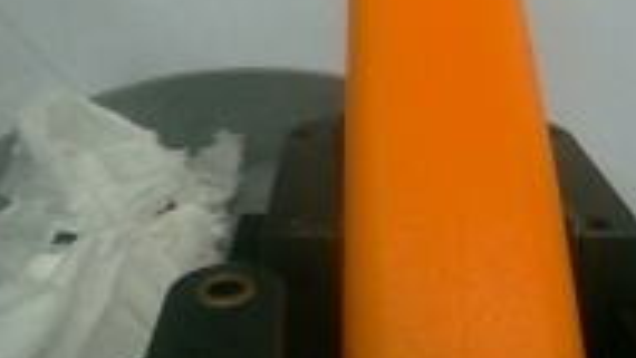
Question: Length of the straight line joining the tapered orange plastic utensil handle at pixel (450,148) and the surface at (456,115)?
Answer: 0.4 centimeters

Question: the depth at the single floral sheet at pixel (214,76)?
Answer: not in frame

